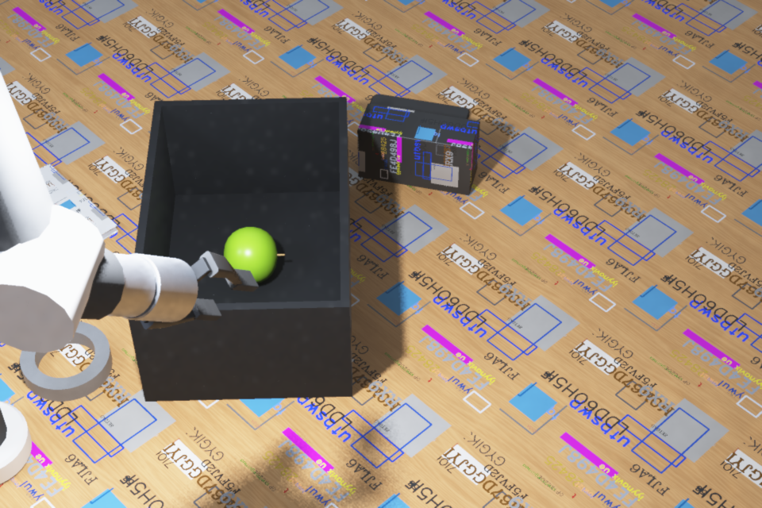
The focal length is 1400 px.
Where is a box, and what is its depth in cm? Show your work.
Position in the image: (418, 148)
Opposite edges: (357, 139), (477, 158)
Apparent size = √((477 - 357)² + (158 - 139)²) = 121 px
True size ≈ 17.2 cm
Distance = focal length · true size / apparent size = 1400 · 17.2 / 121 = 199.0 cm
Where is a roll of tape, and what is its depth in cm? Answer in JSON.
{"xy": [76, 382], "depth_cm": 175.3}
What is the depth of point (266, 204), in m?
2.000
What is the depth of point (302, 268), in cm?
191.3
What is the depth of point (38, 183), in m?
1.176
